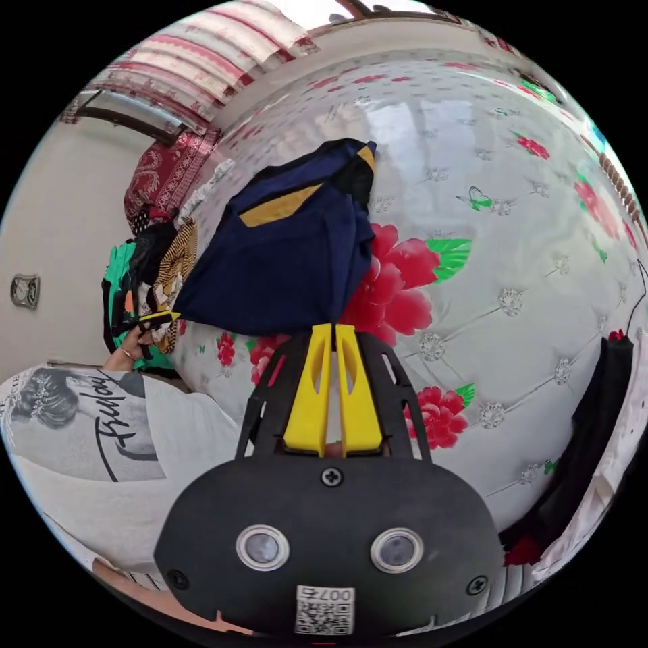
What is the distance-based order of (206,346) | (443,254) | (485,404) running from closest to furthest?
(485,404)
(443,254)
(206,346)

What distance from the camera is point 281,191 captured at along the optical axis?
35.8 cm

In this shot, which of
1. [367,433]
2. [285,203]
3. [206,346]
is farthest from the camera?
[206,346]

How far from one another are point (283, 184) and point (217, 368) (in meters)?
0.45

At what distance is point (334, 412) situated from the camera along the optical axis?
0.24 meters

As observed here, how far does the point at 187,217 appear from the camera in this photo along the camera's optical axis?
2.242 ft

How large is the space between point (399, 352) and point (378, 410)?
0.520 ft

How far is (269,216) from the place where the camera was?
36.3cm

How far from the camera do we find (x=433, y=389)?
18.8 cm

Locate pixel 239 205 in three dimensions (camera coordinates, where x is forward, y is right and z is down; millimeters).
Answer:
(444, -246, -365)

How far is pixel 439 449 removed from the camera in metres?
0.17

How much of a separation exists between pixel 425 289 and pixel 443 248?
0.06 m

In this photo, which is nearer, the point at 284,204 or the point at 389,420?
the point at 389,420

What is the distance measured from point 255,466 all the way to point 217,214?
2.523 ft

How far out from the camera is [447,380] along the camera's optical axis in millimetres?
182

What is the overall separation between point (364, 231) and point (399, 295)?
0.328ft

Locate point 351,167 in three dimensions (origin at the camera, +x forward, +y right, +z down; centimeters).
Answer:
(27.2, 4.7, -30.4)

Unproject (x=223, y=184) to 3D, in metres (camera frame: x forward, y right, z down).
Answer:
(0.590, -0.430, -0.623)

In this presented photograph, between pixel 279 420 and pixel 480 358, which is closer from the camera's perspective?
pixel 279 420

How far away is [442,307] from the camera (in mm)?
192

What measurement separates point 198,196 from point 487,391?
1256mm

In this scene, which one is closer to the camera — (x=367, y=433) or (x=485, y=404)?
(x=367, y=433)

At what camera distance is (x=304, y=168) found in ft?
1.10
